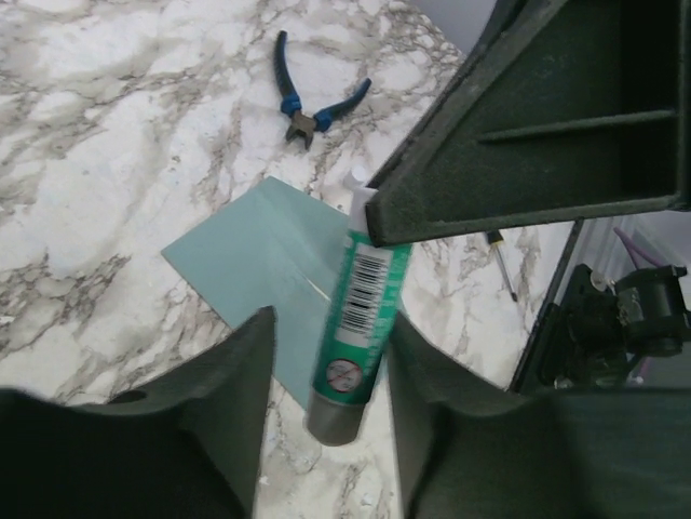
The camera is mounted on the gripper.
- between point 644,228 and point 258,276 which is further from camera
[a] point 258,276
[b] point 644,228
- b
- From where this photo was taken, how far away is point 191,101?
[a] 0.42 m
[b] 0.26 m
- a
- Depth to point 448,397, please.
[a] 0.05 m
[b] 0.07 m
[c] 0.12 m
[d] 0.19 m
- b
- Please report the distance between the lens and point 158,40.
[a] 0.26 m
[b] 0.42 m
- b
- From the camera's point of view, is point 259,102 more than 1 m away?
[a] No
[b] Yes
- a
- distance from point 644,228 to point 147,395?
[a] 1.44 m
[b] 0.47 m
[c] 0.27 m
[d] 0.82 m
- d
